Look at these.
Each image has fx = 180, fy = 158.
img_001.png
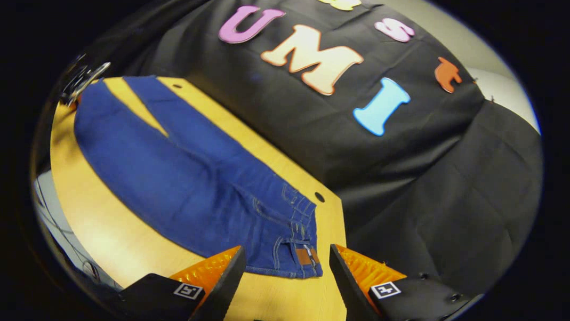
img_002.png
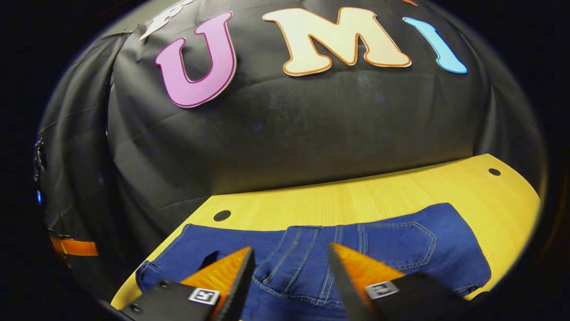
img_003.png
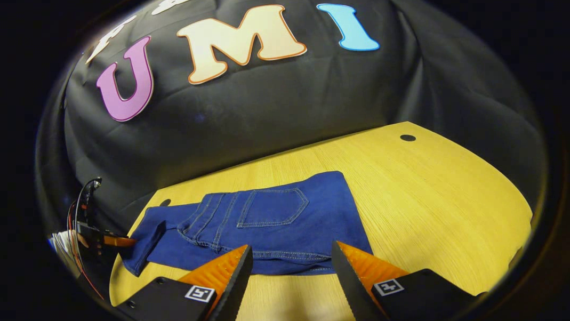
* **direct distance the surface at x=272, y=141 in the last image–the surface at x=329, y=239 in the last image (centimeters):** 41.0
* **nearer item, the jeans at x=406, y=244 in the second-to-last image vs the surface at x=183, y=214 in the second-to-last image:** jeans at x=406, y=244 in the second-to-last image
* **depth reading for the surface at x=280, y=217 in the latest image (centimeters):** 29.6
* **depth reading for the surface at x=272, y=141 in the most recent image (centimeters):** 55.8
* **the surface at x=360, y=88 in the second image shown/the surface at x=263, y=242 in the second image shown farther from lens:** surface at x=360, y=88 in the second image shown
